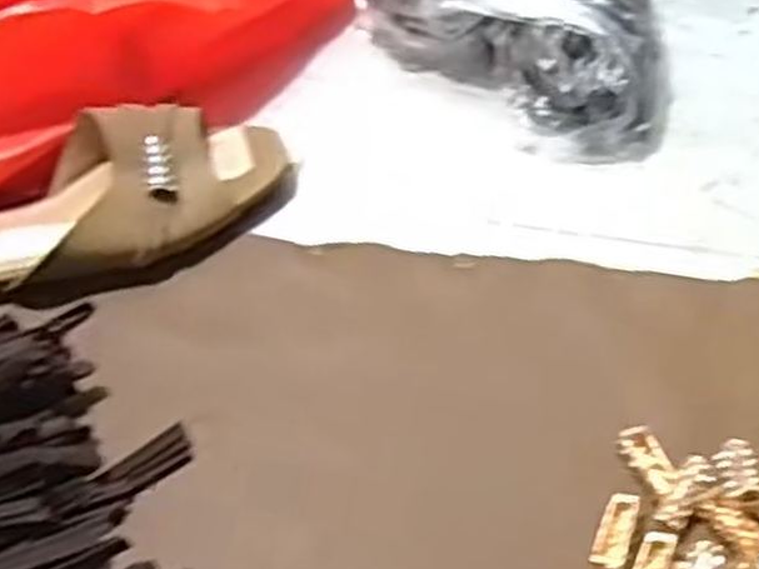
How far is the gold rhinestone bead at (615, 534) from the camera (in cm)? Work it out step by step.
Edge pixels: (627, 492), (604, 568)
Real span ≈ 3.7 cm
Apparent span = √((627 - 604)² + (568 - 492)²) = 79 px
Focal length ≈ 1000 px
Distance = focal length · real span / apparent span = 1000 · 3.7 / 79 = 46.8 cm
